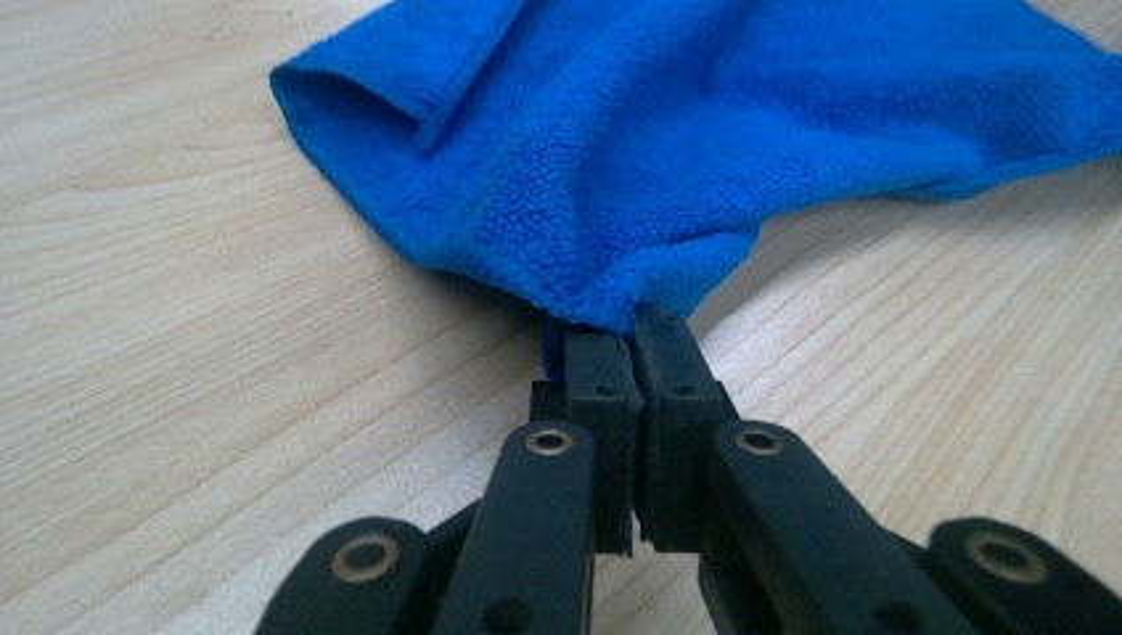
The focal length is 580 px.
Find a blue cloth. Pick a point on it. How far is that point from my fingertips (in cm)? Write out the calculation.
Where the fingertips would meet: at (610, 355), depth ~ 11.4 cm
Blue cloth: at (567, 141), depth ~ 13.1 cm
Forward = object depth - fingertip depth = 13.1 - 11.4 = 1.7 cm
Right of the fingertips ~ -0.8 cm
Down from the fingertips ~ -4.8 cm
Total distance = sqrt(forward**2 + right**2 + down**2) = sqrt(1.7**2 + (-0.8)**2 + (-4.8)**2) = 5.2 cm
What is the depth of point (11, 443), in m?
0.124
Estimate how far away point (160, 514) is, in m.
0.117
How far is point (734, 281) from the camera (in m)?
0.156
